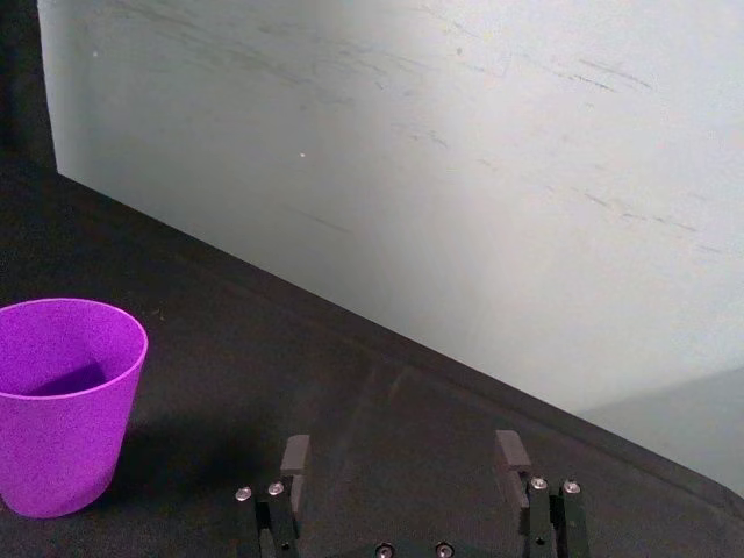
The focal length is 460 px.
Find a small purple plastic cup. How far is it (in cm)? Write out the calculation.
Location: (71, 351)
Edge pixels: (73, 299), (73, 510)
Size in pixels = 510 − 299 = 211 px
Physical size ≈ 9.7 cm
Distance from the camera = focal length × physical size / size in pixels = 460 × 9.7 / 211 = 21.1 cm
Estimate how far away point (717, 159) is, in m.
0.55
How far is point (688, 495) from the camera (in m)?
0.35
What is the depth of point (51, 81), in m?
0.82
